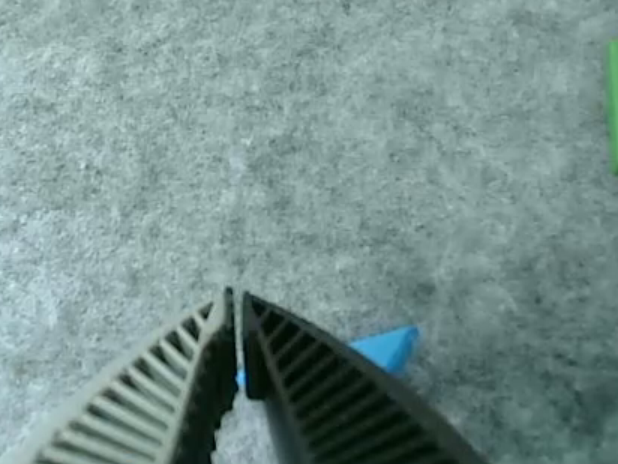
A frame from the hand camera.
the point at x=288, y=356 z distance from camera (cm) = 11.3
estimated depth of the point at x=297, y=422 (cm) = 9.6
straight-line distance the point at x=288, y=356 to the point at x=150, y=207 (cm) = 10.4
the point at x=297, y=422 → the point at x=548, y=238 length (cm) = 10.0
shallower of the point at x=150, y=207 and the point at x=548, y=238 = point at x=548, y=238
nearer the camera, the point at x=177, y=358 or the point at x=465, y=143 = point at x=177, y=358
